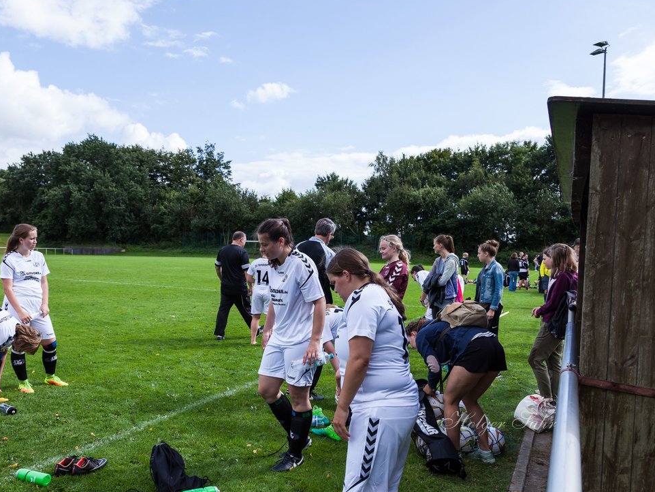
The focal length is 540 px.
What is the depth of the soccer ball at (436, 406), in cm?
557.0
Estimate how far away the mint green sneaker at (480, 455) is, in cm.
501.6
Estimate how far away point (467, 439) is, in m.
5.207
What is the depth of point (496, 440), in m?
5.199
